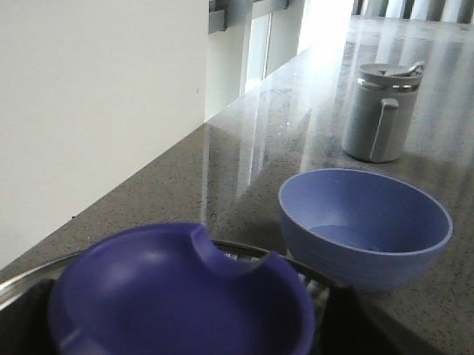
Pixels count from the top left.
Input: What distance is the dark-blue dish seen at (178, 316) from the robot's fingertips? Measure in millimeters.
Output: Roughly 7 millimeters
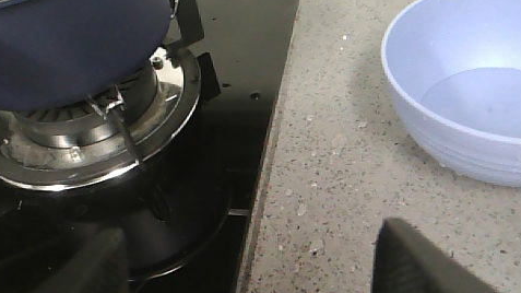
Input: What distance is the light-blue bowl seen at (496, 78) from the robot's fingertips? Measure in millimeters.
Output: Roughly 317 millimeters
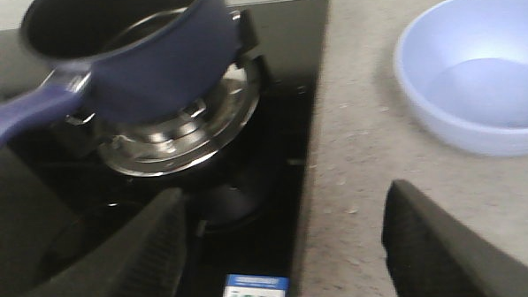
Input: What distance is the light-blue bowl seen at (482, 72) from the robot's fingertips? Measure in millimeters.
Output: Roughly 332 millimeters
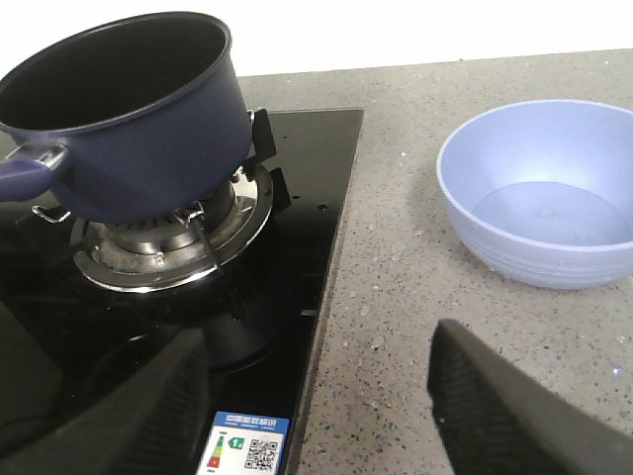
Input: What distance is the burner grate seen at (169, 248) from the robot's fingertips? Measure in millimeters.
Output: Roughly 295 millimeters
